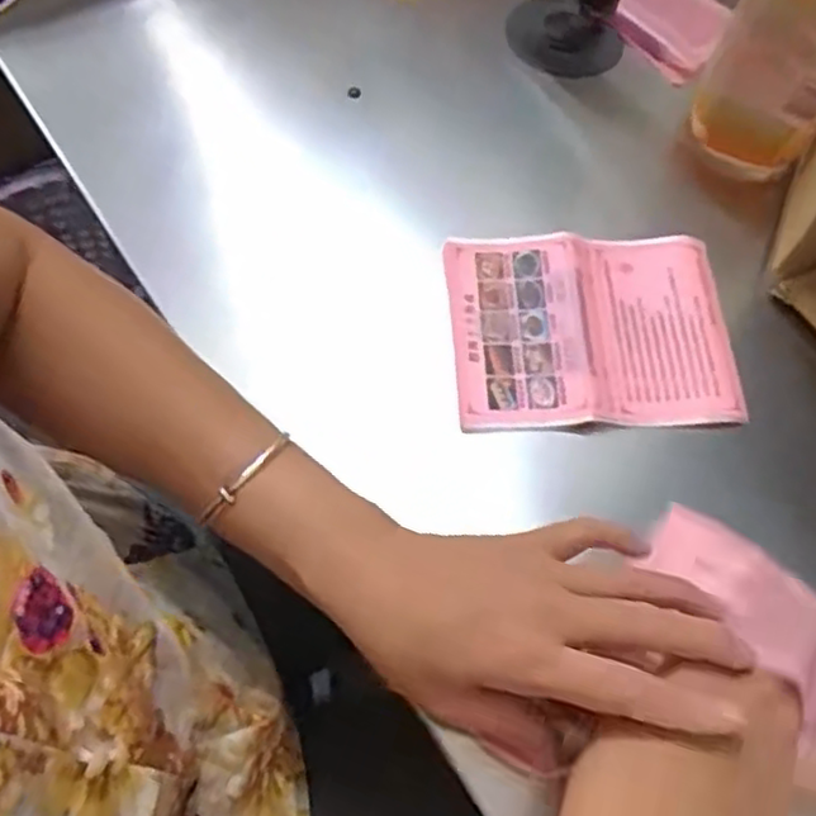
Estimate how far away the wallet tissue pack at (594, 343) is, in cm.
46.1
